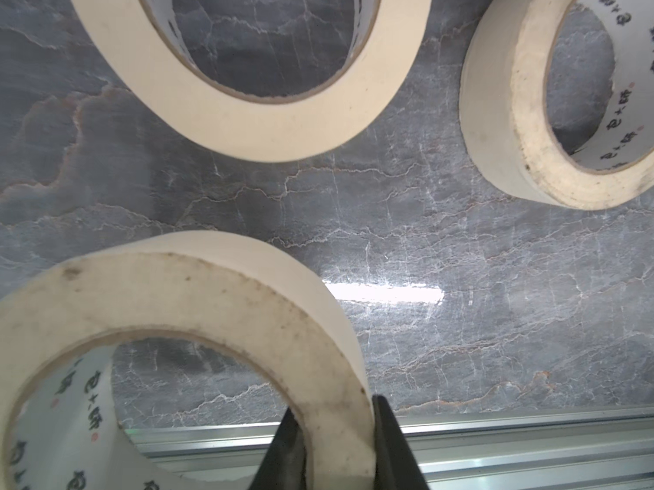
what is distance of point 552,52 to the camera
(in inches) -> 4.5 in from the camera.
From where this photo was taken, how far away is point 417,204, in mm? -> Around 160 mm.
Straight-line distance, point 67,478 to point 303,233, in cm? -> Roughly 11.5 cm in a straight line.
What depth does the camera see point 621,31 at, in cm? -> I'd estimate 14.4 cm.
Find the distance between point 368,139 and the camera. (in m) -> It's 0.147 m away.
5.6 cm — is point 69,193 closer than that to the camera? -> no
